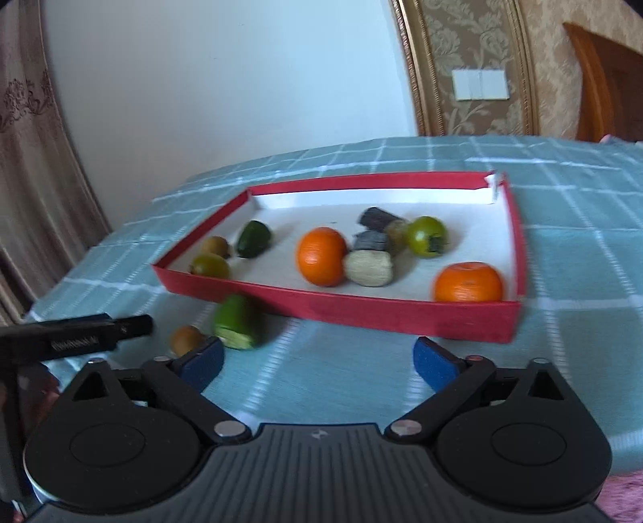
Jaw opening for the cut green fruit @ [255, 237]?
30 millimeters

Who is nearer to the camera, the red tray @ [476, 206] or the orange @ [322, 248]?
The orange

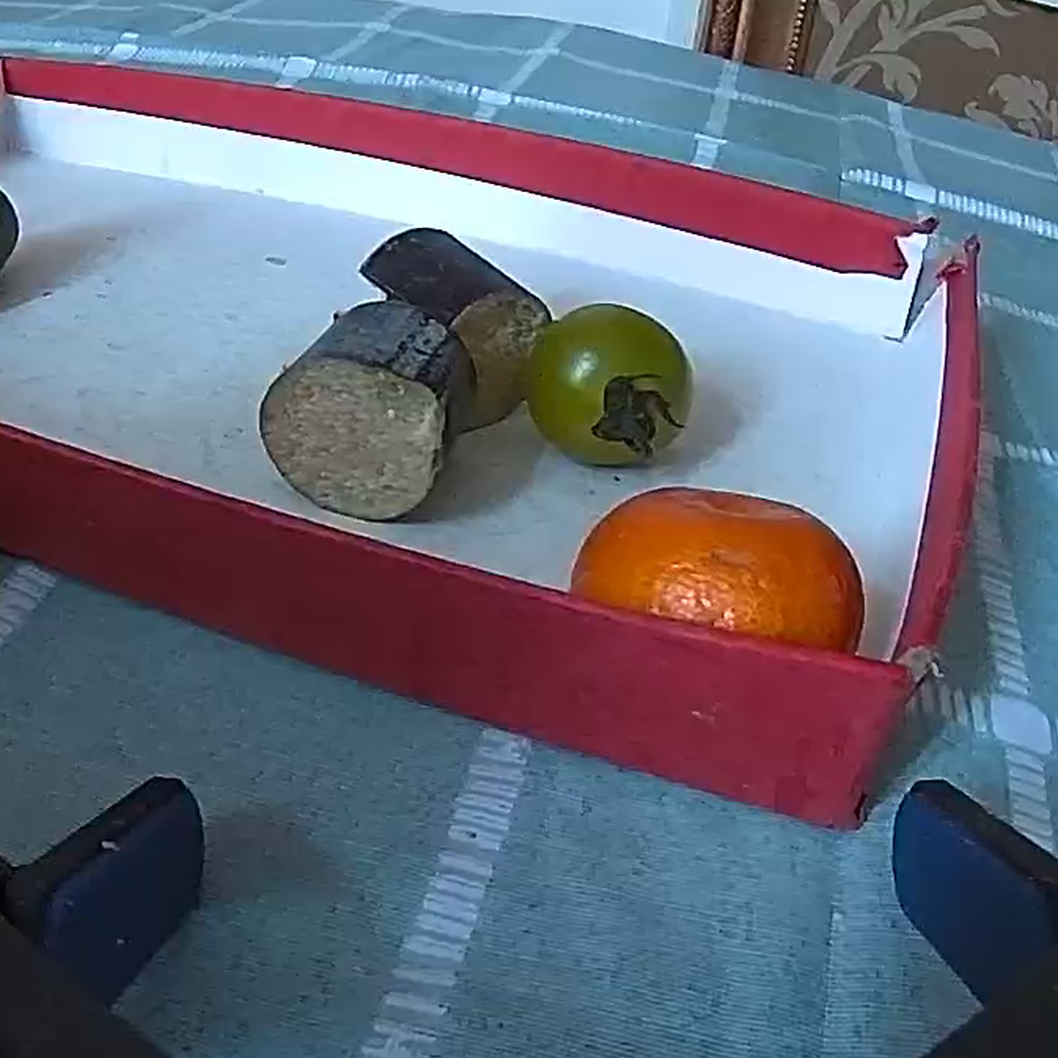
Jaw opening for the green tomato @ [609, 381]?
33 millimeters

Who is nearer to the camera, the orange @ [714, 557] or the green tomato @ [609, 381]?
The orange

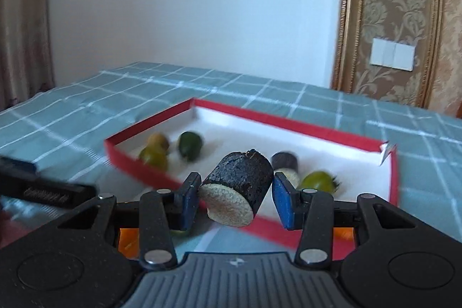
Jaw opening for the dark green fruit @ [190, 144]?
29 millimeters

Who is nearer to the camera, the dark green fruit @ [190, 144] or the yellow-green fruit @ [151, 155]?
The yellow-green fruit

